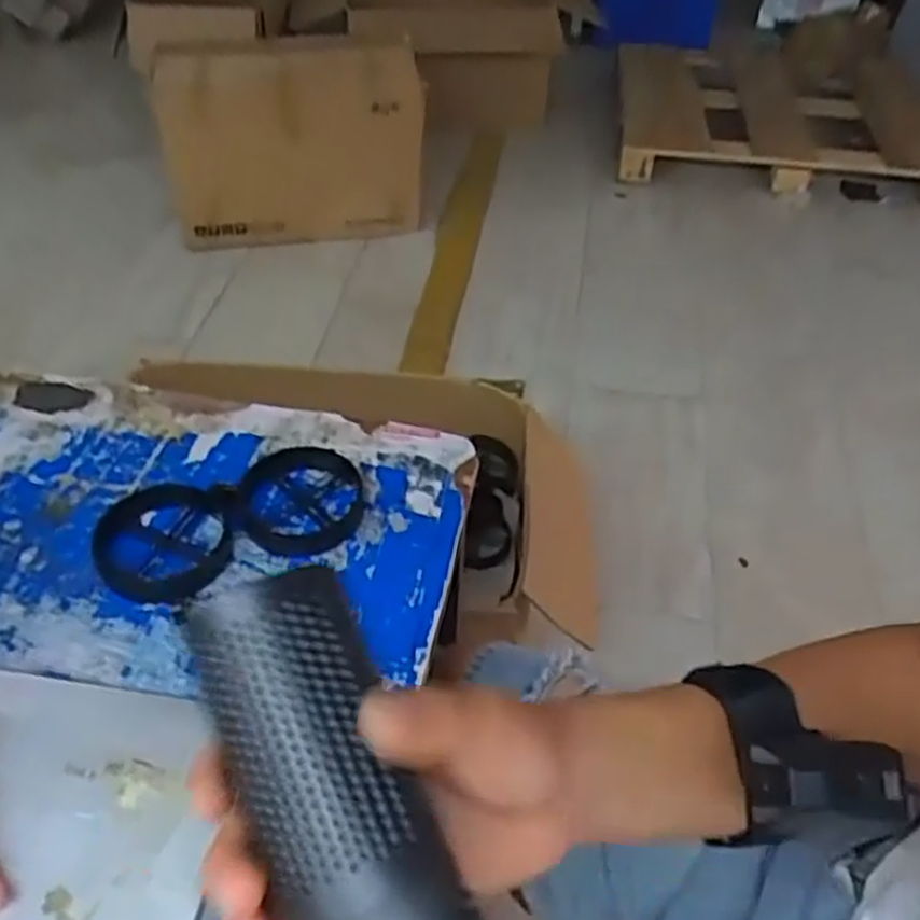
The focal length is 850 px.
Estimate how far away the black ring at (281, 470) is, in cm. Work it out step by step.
Endpoints: (236, 502), (365, 501)
Actual span: about 10.6 cm
Span in the image = sqrt((365 - 236)^2 + (502 - 501)^2) = 129 px
Distance from the camera = focal length * actual span / span in the image = 850 * 10.6 / 129 = 69.8 cm
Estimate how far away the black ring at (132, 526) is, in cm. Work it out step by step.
Endpoints: (91, 544), (233, 544)
Actual span: about 10.9 cm
Span in the image = 233 - 91 = 142 px
Distance from the camera = focal length * actual span / span in the image = 850 * 10.9 / 142 = 65.2 cm
